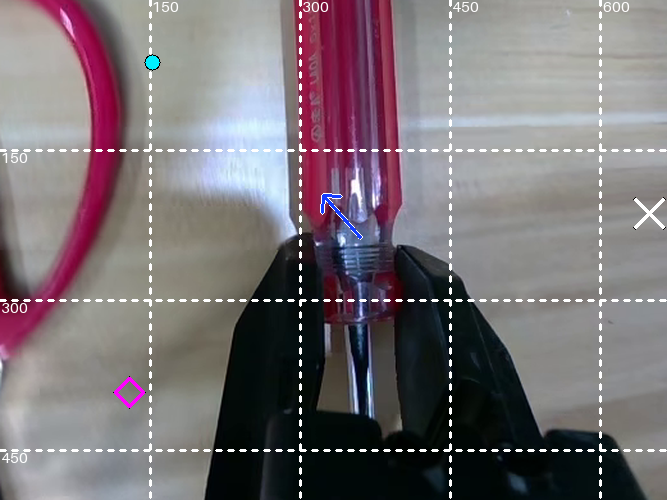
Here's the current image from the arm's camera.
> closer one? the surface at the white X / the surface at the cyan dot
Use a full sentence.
Between the surface at the white X and the surface at the cyan dot, the one closer to the camera is the surface at the cyan dot.
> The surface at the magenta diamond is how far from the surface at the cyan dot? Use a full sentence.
As the crow flies, the surface at the cyan dot to the surface at the magenta diamond is 3.1 inches.
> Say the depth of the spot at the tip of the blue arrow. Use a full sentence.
Looking through the camera, the spot at the tip of the blue arrow is about 4.2 inches away.
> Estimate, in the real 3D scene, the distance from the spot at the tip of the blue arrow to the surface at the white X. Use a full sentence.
Measured point to point, the spot at the tip of the blue arrow and the surface at the white X are 3.8 inches apart.
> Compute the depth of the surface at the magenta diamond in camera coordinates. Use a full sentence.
From the viewpoint of this photo, the surface at the magenta diamond is 4.6 inches away.
